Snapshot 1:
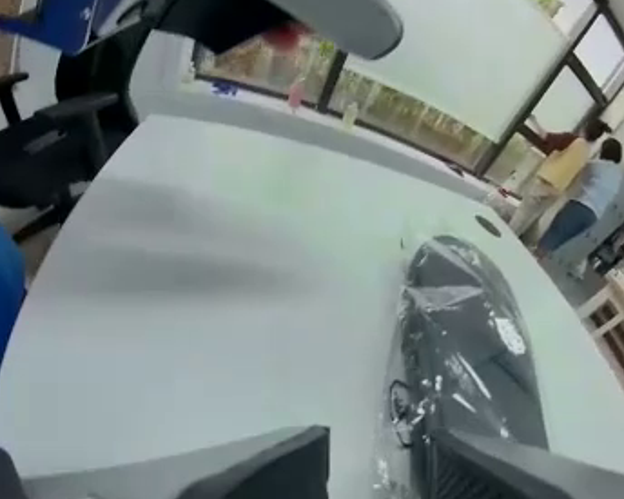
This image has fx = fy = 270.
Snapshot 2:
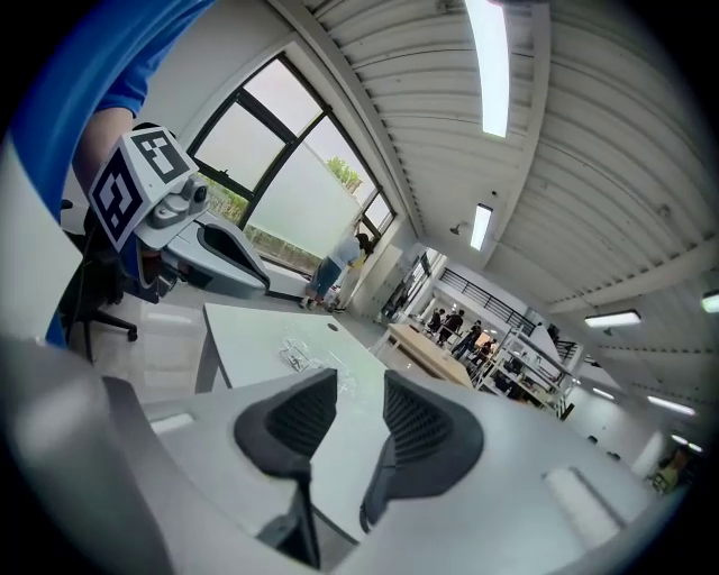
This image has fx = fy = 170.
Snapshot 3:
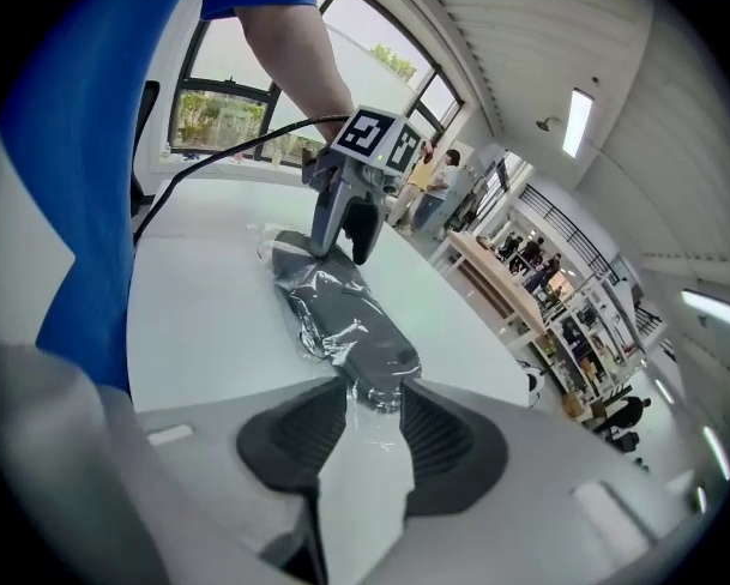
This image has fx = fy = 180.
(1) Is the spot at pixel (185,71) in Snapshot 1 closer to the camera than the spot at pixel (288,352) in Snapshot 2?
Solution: no
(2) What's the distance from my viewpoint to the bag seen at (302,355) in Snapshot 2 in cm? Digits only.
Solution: 47
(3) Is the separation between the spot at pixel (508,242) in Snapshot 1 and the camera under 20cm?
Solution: no
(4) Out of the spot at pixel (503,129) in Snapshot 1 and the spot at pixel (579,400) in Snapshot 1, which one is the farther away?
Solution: spot at pixel (503,129) in Snapshot 1
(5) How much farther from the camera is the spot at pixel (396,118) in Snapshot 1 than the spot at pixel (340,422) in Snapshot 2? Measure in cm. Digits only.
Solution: 181
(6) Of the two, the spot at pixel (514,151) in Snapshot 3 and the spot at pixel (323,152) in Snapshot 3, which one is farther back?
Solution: spot at pixel (514,151) in Snapshot 3
